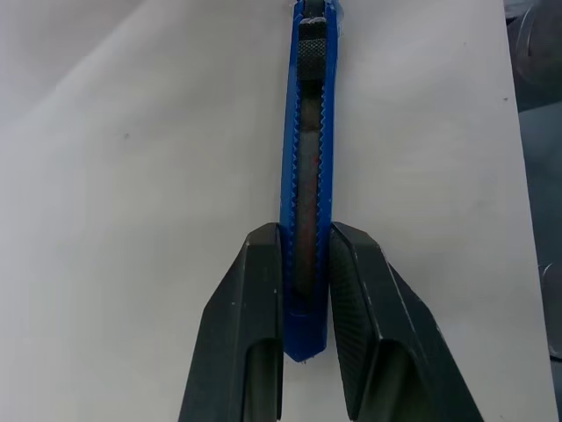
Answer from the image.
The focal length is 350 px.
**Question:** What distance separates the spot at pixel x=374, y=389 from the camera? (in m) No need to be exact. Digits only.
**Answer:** 0.06

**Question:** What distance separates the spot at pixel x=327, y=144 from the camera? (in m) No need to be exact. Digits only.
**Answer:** 0.10

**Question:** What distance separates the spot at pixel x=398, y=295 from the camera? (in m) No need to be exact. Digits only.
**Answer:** 0.07

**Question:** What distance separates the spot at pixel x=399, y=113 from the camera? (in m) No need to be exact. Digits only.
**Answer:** 0.11

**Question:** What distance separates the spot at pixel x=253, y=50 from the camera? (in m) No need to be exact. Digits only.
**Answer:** 0.13

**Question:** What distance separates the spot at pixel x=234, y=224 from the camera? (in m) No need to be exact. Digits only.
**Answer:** 0.12

